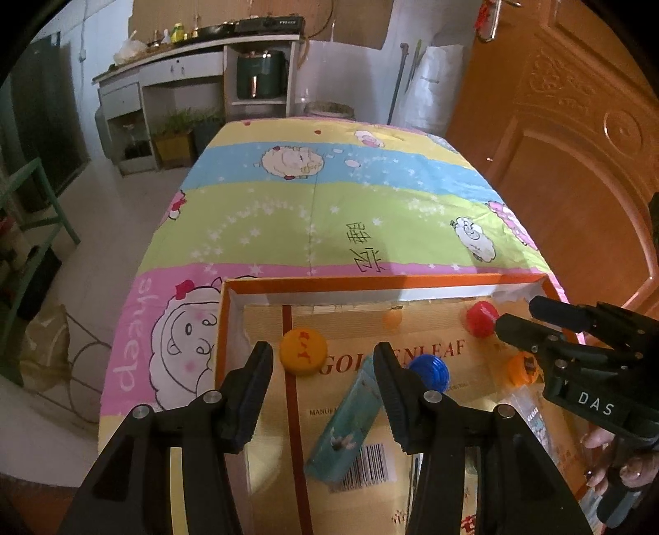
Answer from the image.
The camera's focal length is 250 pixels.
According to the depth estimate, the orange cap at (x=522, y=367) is 5.9 inches from the camera.
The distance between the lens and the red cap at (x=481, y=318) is 6.9 inches.
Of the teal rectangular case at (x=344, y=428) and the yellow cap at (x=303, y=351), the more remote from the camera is the yellow cap.
